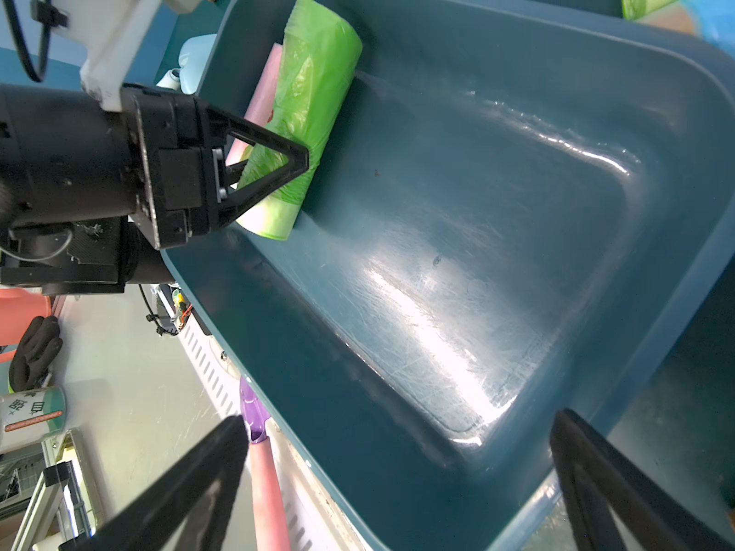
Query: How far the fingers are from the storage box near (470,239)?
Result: 0.148 meters.
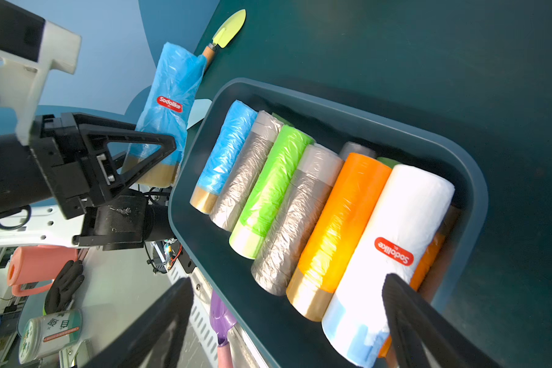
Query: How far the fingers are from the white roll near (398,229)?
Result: 0.110 meters.
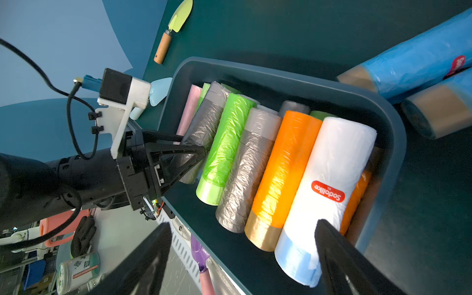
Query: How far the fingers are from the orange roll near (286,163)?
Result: 0.104 meters.
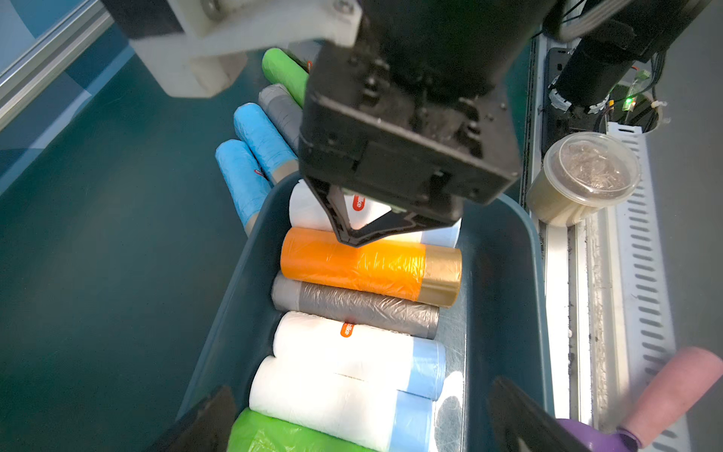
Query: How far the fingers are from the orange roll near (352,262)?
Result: 0.116 meters.
